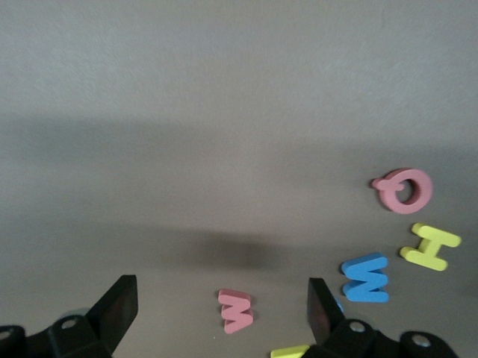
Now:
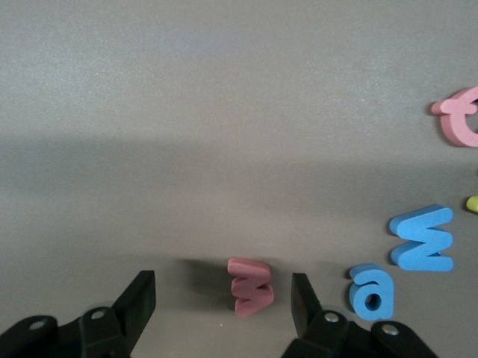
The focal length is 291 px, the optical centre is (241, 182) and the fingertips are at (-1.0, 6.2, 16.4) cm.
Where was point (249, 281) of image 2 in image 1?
[234, 308]
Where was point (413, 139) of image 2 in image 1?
[358, 204]
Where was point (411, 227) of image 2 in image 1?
[356, 270]
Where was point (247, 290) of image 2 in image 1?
[233, 314]
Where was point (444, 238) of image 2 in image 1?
[381, 278]
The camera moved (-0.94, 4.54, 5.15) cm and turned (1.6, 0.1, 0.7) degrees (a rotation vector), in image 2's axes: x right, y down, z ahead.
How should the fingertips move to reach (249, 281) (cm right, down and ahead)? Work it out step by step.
In image 1: (234, 308)
Lens distortion: small
Corrected for the turn = (234, 308) rotated by (-1.6, -0.1, -0.7) degrees = (235, 318)
Shift in y = 318 - 281 = 37 px
Pixels from centre = 318 - 182 = 136 px
Depth = (focal length * move down - pixels from centre * move ahead) / shift = (291 * 4.54 - 136 * 5.15) / 37 = (1321.14 - 700.4) / 37 = 620.74 / 37 = 16.8 cm
Right of the camera = (x - centre x) * depth / focal length = (249 - 241) * 16.8 / 291 = 0.5 cm
Down from the camera = (y - centre y) * depth / focal length = (281 - 182) * 16.8 / 291 = 5.7 cm
From the fingertips = (right, down, depth) - fingertips = (0.5, 5.7, 16.8) - (-1.0, 6.2, 16.4) = (1.5, -0.5, 0.4) cm
If I closed now, would that point be between the fingertips? yes
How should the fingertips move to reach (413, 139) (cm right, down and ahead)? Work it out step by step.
In image 1: (358, 204)
Lens distortion: small
Corrected for the turn = (358, 204) rotated by (-1.6, -0.1, -0.7) degrees = (358, 211)
Shift in y = 211 - 139 = 72 px
Pixels from centre = 211 - 182 = 29 px
Depth = (focal length * move down - pixels from centre * move ahead) / shift = (291 * 4.54 - 29 * 5.15) / 72 = (1321.14 - 149.35) / 72 = 1171.79 / 72 = 16.3 cm
Right of the camera = (x - centre x) * depth / focal length = (413 - 241) * 16.3 / 291 = 9.6 cm
Down from the camera = (y - centre y) * depth / focal length = (139 - 182) * 16.3 / 291 = -2.4 cm
From the fingertips = (right, down, depth) - fingertips = (9.6, -2.4, 16.3) - (-1.0, 6.2, 16.4) = (10.6, -8.6, -0.1) cm
If I closed now, would that point be between the fingertips? no
